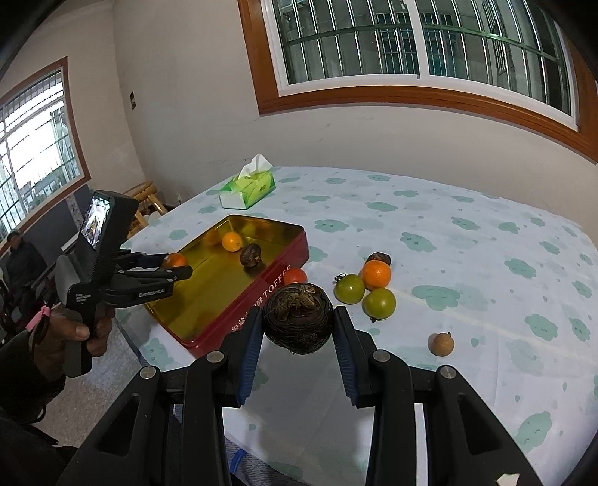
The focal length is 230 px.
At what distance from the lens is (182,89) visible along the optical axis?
1.15 meters

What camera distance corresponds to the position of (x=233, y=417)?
0.18m

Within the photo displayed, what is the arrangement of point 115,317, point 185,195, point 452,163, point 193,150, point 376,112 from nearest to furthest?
1. point 115,317
2. point 452,163
3. point 376,112
4. point 193,150
5. point 185,195

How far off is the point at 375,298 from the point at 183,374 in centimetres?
21.5

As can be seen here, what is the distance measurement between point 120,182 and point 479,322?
315.6 cm

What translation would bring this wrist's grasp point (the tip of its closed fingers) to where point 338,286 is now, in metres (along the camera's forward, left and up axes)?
(0.145, -0.049, -0.002)

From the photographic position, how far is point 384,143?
0.75 metres

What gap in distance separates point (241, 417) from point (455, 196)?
614 millimetres

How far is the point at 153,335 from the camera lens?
273 mm

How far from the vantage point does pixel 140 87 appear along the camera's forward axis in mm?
1391

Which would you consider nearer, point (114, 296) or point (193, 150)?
point (114, 296)

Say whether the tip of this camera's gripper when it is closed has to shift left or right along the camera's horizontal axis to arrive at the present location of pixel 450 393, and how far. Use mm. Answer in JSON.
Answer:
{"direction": "right", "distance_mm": 49}

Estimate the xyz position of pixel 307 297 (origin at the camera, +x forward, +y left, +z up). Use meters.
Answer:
(0.118, -0.005, -0.022)

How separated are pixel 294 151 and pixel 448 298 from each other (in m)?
0.96

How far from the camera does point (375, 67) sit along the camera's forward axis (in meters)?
0.73

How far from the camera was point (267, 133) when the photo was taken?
3.400ft

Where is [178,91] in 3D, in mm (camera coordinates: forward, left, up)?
(1178, 856, 1171)

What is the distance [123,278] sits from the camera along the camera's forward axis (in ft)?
0.59

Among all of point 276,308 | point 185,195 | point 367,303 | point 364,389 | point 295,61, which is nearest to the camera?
point 364,389

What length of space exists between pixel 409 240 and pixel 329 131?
699mm

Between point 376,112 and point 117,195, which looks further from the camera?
point 376,112

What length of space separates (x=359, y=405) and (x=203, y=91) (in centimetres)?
158.5

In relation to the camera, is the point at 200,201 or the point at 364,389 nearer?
the point at 364,389

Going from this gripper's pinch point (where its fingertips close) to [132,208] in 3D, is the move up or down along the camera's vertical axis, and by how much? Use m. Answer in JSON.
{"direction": "up", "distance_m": 0.078}

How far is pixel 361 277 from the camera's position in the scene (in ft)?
0.93

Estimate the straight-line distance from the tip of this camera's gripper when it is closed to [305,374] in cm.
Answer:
12.0

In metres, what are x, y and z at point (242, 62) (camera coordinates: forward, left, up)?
(0.839, 0.277, 0.964)
